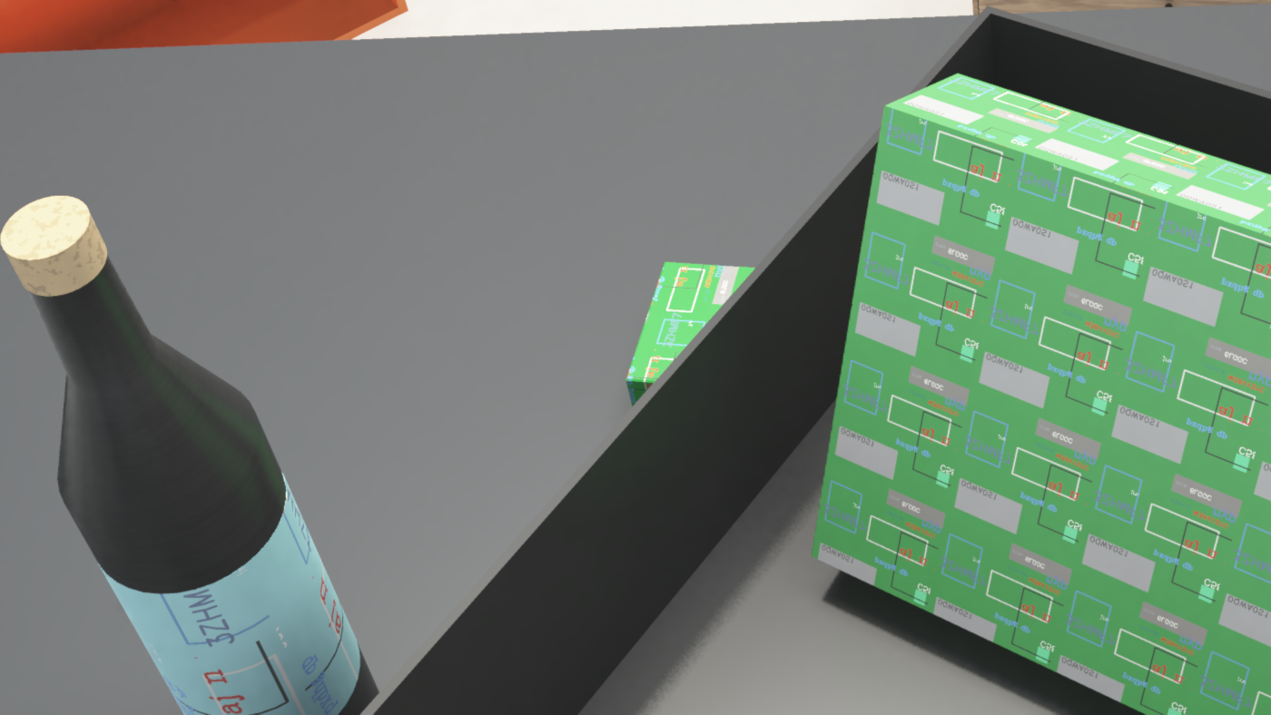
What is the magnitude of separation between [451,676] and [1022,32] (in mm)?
401

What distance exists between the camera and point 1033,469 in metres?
0.819

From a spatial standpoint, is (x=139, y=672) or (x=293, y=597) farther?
(x=139, y=672)

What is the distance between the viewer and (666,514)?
895 mm

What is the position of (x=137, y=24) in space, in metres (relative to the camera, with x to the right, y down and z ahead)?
(-0.674, -0.452, 2.891)

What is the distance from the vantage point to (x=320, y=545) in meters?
0.985

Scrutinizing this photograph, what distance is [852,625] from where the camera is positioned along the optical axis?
902 mm

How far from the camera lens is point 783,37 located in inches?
46.46

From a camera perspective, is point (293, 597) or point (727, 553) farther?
point (727, 553)

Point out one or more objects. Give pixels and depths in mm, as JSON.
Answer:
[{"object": "bottle", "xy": [182, 496], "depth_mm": 755}]

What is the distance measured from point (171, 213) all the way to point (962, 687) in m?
0.528

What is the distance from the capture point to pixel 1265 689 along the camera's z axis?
78.8cm

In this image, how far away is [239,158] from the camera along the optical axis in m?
1.185

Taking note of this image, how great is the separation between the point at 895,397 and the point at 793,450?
0.426 ft

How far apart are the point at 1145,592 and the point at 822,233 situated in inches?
8.39

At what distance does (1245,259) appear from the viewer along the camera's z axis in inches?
29.09

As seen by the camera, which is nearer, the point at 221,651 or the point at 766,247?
the point at 221,651

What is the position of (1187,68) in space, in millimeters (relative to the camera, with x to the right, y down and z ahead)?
(240, -126, 930)
